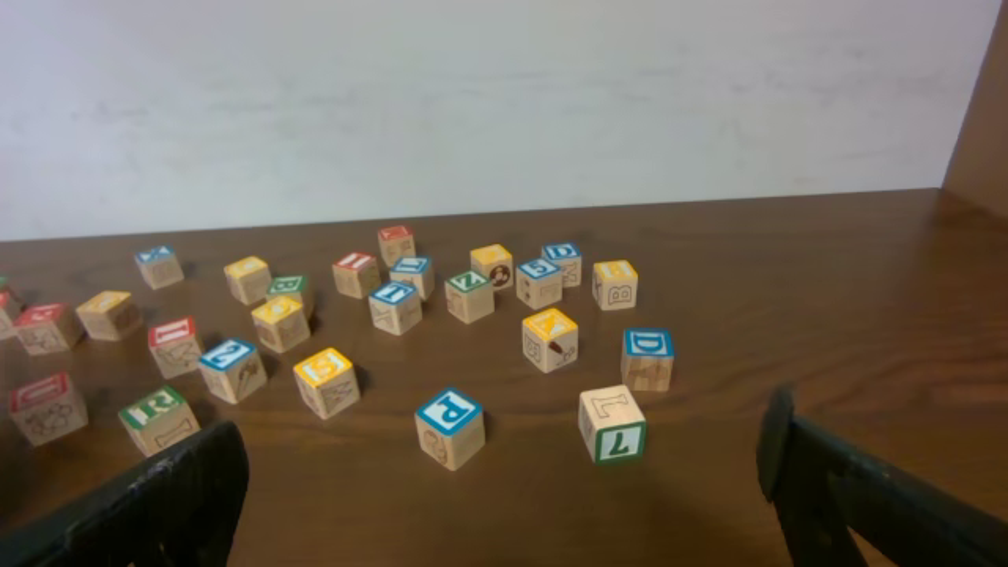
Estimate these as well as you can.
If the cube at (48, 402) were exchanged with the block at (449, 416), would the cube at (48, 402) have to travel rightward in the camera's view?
yes
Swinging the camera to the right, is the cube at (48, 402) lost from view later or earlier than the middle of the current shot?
earlier
